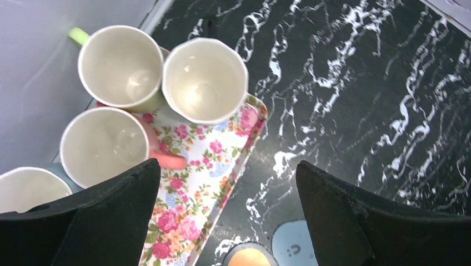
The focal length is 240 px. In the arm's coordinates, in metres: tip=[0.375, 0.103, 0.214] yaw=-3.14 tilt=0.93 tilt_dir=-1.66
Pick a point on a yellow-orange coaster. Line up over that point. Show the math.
Yellow-orange coaster: at (249, 254)
Where the gripper would land: (212, 153)
Offset right in the image ≈ 0.055 m
Offset up in the image ≈ -0.148 m
Image right, in the arm's axes = (cos(yaw), sin(yaw)) = (cos(-3.14), sin(-3.14)) = (-1.000, -0.002)
Image up, in the arm's axes = (-sin(yaw), cos(yaw)) = (0.002, -1.000)
Move = offset right * image right + offset up * image up = 0.055 * (-1.000, -0.002) + (-0.148) * (0.002, -1.000) = (-0.055, 0.148) m
New position = tip + move = (0.375, 0.103) + (-0.055, 0.148) = (0.320, 0.251) m
Distance to move = sqrt((-0.055)^2 + 0.148^2) = 0.158 m
Lined up before the move (within 0.02 m)? 0.158 >= 0.02, so no
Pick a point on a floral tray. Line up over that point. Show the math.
Floral tray: at (216, 146)
Where the gripper would land: (212, 153)
Offset right in the image ≈ 0.006 m
Offset up in the image ≈ 0.010 m
Image right, in the arm's axes = (cos(yaw), sin(yaw)) = (cos(-3.14), sin(-3.14)) = (-1.000, -0.002)
Image up, in the arm's axes = (-sin(yaw), cos(yaw)) = (0.002, -1.000)
Move = offset right * image right + offset up * image up = 0.006 * (-1.000, -0.002) + 0.010 * (0.002, -1.000) = (-0.006, -0.010) m
New position = tip + move = (0.375, 0.103) + (-0.006, -0.010) = (0.369, 0.093) m
Distance to move = sqrt((-0.006)^2 + (-0.010)^2) = 0.012 m
Lined up before the move (within 0.02 m)? 0.012 < 0.02, so yes
